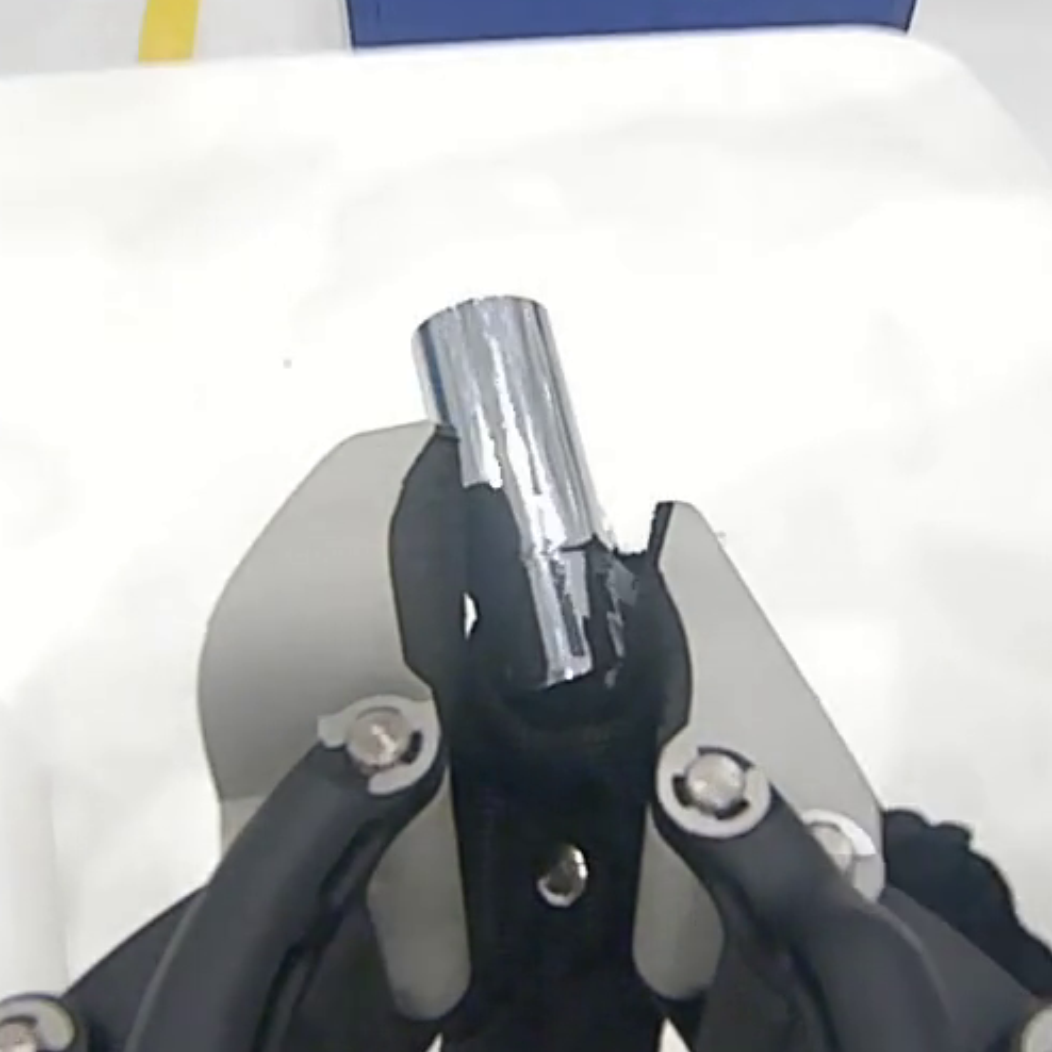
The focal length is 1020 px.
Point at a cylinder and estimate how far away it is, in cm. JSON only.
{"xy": [488, 360], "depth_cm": 13.4}
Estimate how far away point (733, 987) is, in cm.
8.2
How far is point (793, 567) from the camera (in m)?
0.315
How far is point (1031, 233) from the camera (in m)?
0.429
